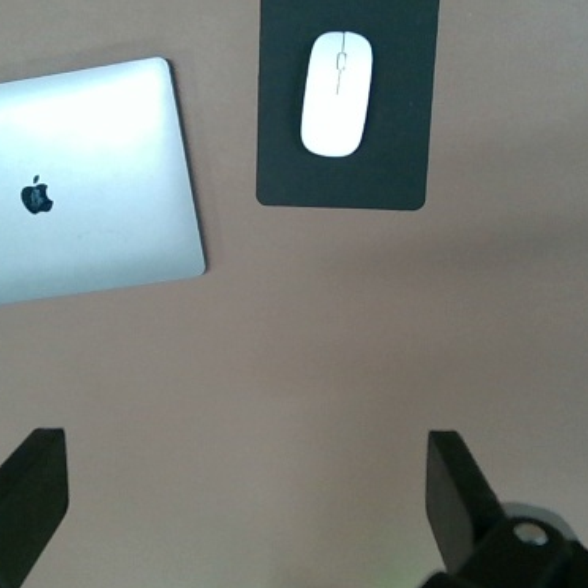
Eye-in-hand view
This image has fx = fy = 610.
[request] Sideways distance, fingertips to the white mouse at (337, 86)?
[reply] 5.7 cm right, approximately.
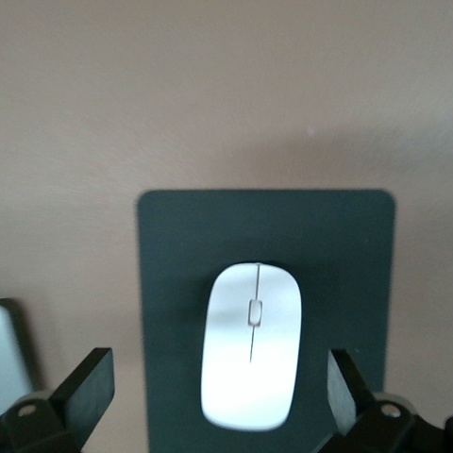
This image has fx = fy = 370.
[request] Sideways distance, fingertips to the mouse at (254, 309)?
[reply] 1.7 cm right, approximately.
